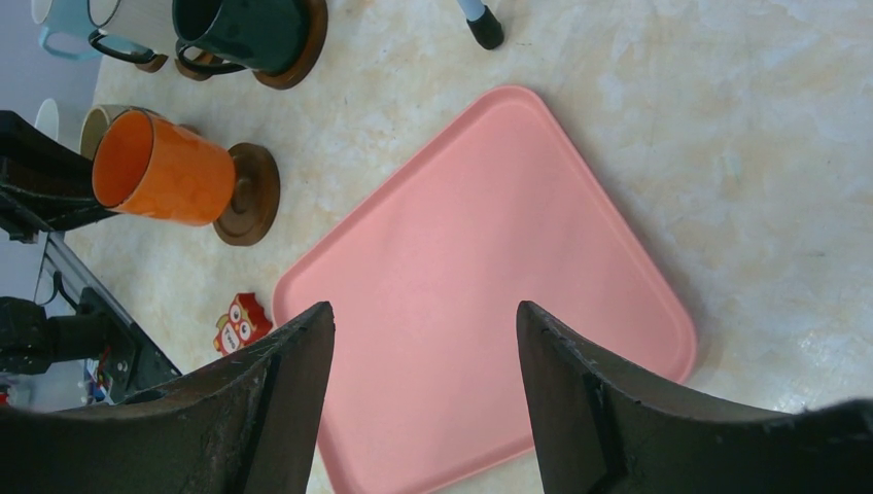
Q1. Tell me which of the pink tray at x=489, y=231 and the white cup at x=59, y=118 is more distant from the lens.
A1. white cup

Q2. Can you estimate how wide the orange cup at x=165, y=174 actually is (cm)? Digits only.
A2. 8.2

